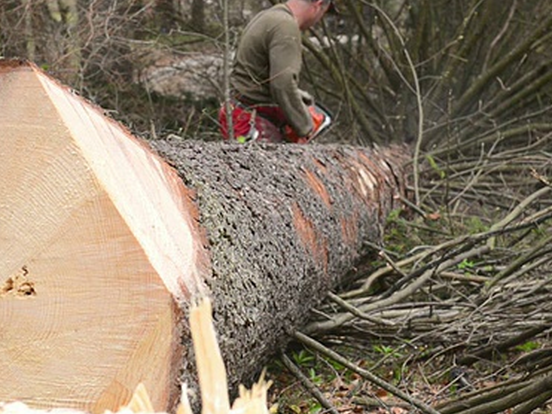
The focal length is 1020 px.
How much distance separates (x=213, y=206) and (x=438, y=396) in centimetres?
123

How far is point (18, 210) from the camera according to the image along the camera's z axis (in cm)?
235

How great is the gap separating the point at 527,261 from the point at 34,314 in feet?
8.88

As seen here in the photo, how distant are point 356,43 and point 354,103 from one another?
1.15 metres

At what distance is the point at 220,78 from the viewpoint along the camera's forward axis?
320 inches

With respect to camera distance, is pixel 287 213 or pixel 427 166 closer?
pixel 287 213

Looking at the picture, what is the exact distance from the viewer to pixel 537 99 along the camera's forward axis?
379 inches

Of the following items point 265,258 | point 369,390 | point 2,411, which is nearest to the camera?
point 2,411

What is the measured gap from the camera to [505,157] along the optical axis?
7.87 metres

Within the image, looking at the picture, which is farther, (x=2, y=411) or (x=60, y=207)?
(x=60, y=207)

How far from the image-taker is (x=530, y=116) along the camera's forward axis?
9.20m

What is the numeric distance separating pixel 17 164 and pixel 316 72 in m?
7.26

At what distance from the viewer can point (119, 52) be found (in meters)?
8.02

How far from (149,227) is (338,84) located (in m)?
6.73

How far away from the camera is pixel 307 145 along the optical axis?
17.1 feet

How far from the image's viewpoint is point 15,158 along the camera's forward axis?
7.79 ft

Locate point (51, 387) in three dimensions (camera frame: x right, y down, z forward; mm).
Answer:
(-514, 414, 2309)

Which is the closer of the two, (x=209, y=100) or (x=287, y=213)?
(x=287, y=213)

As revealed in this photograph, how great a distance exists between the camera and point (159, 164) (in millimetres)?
2911

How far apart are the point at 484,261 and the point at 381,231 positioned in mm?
709

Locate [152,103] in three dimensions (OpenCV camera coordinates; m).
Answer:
(-1.03, -0.86, 8.42)

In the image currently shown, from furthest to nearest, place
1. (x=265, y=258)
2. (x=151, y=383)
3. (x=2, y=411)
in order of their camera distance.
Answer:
1. (x=265, y=258)
2. (x=151, y=383)
3. (x=2, y=411)

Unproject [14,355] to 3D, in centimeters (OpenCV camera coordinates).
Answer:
(-60, 34, 232)
